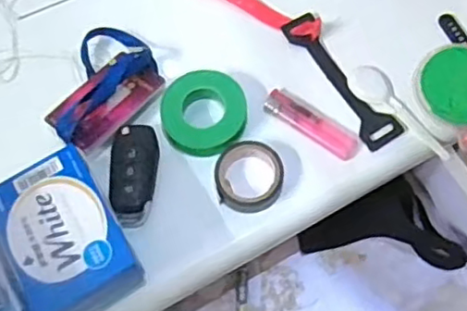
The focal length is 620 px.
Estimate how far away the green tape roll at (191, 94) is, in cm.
48.2
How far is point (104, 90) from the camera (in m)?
0.484
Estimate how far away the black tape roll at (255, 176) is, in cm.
46.3
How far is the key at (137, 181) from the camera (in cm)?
46.1
